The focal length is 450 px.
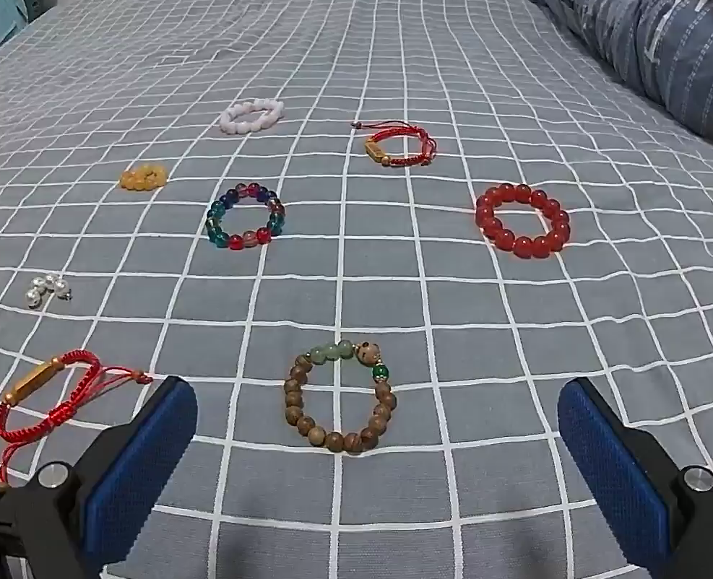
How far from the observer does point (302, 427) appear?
0.192 m

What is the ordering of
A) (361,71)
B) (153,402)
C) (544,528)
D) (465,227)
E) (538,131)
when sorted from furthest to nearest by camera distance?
1. (361,71)
2. (538,131)
3. (465,227)
4. (544,528)
5. (153,402)

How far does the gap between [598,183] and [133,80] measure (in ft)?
2.063

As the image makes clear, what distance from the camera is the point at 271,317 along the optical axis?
0.244 m

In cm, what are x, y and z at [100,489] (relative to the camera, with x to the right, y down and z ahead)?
(-4.8, 3.8, 6.7)

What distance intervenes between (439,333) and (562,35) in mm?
848

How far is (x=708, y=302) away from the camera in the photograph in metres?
0.241

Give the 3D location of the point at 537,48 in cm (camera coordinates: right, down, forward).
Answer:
(33.0, -44.0, 68.0)

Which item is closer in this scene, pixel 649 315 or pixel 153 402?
pixel 153 402

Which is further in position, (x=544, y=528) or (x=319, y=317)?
(x=319, y=317)

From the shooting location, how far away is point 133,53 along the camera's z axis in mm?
661

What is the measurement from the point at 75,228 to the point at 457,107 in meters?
0.398

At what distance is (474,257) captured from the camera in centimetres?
28.0

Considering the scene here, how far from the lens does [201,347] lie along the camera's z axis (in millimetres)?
228

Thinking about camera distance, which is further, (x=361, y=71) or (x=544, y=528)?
(x=361, y=71)

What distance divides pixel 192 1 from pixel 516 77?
802 millimetres

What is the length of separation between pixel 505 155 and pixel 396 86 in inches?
8.12

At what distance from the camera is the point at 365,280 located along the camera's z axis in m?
0.265

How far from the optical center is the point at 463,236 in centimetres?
29.4

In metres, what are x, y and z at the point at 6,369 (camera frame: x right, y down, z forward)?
(-0.213, 0.052, 0.206)

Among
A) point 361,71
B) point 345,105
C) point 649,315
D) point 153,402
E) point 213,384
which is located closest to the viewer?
point 153,402

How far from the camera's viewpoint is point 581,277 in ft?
0.876

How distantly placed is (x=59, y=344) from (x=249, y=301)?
124 mm
